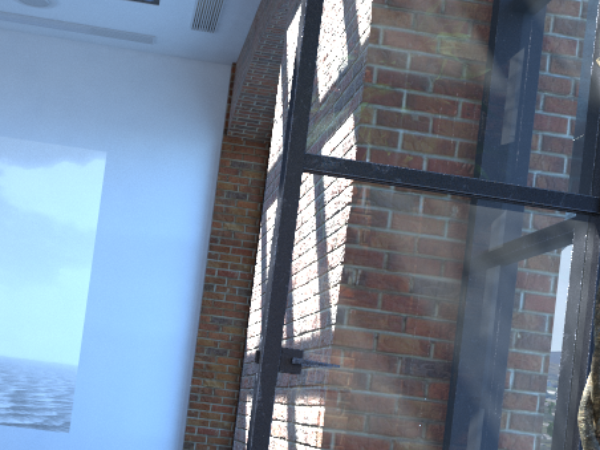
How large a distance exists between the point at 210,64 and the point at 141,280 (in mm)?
1936

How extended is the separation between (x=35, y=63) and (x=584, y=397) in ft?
29.1

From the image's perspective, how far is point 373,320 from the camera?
2.71m

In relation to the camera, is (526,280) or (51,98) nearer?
(526,280)

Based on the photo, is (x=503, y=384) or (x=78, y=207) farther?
(x=78, y=207)

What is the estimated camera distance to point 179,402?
967 centimetres

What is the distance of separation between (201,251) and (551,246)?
7.21 metres

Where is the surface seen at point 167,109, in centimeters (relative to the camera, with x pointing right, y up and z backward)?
(-112, 97, -1001)

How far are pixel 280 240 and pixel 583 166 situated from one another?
2.49 feet

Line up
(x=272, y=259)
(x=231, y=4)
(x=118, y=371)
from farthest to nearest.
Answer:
1. (x=118, y=371)
2. (x=231, y=4)
3. (x=272, y=259)

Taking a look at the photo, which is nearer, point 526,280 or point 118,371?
point 526,280

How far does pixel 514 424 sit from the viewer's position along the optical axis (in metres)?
2.73

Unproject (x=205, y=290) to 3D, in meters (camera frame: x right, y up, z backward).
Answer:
(-0.79, -0.54, -9.73)

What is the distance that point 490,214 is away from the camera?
2.79 metres

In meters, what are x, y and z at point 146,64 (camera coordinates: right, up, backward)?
(-1.29, 1.35, -10.03)

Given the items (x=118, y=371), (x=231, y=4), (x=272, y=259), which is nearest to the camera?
(x=272, y=259)

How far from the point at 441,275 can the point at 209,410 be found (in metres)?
7.07

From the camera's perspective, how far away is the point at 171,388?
31.7 feet

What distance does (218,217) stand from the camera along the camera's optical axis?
9.84m

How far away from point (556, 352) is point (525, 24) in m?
0.78

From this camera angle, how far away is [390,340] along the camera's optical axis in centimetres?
271

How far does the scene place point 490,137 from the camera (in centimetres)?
282

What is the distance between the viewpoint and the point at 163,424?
31.6 ft
